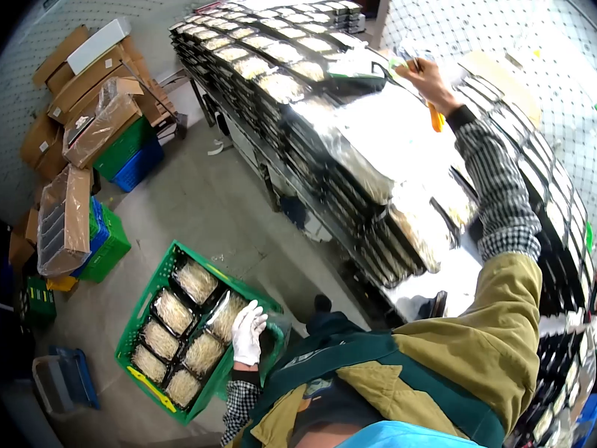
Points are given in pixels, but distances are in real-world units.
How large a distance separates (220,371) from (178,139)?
2.100 m

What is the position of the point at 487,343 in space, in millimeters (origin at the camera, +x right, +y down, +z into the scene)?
(179, 114, 142)

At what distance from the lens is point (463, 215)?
1.442 ft

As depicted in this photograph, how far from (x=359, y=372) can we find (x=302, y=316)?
4.007 feet

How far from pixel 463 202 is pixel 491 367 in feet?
1.446

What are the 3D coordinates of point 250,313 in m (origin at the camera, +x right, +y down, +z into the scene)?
(-0.111, 0.202, 0.490)

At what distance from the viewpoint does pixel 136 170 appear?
66.57 inches

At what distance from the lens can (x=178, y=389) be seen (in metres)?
0.622

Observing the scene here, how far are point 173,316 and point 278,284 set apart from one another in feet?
2.708

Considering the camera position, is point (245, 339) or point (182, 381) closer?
point (245, 339)

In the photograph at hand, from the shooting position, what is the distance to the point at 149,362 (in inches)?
25.54

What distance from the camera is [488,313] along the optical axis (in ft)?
0.593

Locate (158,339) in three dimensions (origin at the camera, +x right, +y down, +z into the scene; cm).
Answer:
(-54.4, 43.7, 68.6)

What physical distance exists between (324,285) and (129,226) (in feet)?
5.899

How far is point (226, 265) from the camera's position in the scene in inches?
60.83

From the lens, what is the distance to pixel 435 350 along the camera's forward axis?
0.195 meters

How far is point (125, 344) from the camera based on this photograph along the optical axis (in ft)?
2.127

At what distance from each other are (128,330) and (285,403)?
0.803 metres

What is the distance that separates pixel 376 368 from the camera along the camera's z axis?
0.693 feet
